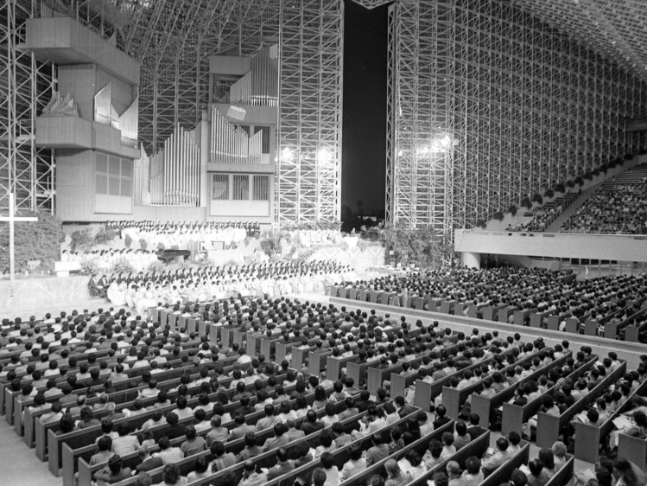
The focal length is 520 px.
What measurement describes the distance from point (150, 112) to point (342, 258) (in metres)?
13.0

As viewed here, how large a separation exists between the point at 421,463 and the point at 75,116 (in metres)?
18.9

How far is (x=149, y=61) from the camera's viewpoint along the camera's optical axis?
2670cm

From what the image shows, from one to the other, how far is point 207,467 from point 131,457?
2.88ft

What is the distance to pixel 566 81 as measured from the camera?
3419cm

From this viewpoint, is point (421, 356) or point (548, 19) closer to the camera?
point (421, 356)

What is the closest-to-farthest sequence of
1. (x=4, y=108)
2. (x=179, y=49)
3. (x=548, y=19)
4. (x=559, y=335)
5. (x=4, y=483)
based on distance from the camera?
1. (x=4, y=483)
2. (x=559, y=335)
3. (x=4, y=108)
4. (x=179, y=49)
5. (x=548, y=19)

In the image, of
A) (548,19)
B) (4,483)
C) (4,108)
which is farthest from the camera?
(548,19)

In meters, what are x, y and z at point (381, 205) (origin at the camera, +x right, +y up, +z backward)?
(3.48, 2.26, -31.06)

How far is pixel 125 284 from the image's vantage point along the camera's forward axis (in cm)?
1670

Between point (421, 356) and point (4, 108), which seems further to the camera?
point (4, 108)

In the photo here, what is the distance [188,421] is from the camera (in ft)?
21.6

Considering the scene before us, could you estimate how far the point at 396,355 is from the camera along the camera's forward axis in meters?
9.24

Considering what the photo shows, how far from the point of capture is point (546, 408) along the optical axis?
7055mm

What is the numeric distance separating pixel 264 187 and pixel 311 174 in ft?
11.7

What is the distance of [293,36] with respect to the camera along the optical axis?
95.6 ft

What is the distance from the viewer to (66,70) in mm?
20375

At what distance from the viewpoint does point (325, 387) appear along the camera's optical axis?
821 cm

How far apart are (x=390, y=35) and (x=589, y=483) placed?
99.0ft

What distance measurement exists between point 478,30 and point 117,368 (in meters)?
29.7

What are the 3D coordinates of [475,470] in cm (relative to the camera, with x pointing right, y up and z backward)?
(146, -218, -496)

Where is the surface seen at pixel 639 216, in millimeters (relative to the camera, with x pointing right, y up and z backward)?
(16277, 1358, -26688)

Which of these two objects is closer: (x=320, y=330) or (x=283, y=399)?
(x=283, y=399)
